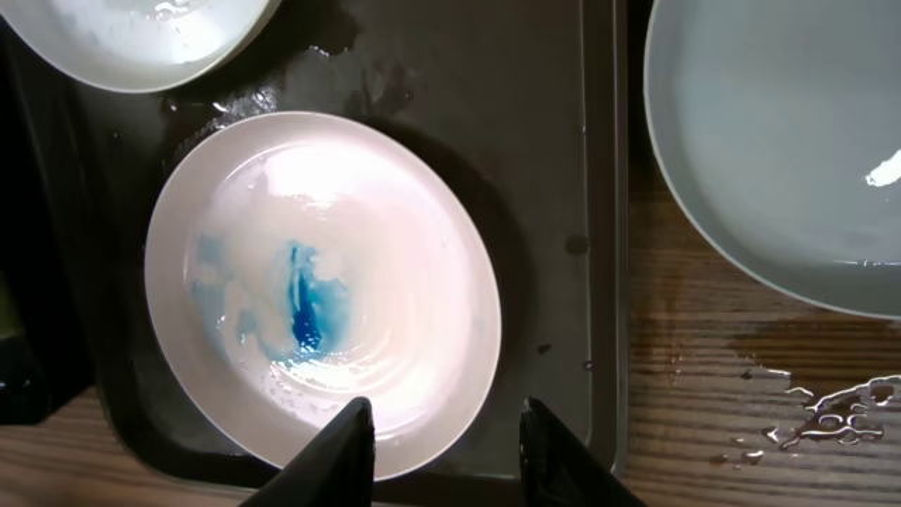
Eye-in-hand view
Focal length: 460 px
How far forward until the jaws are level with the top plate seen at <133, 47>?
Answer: 17.0cm
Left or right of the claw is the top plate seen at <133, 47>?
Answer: Left
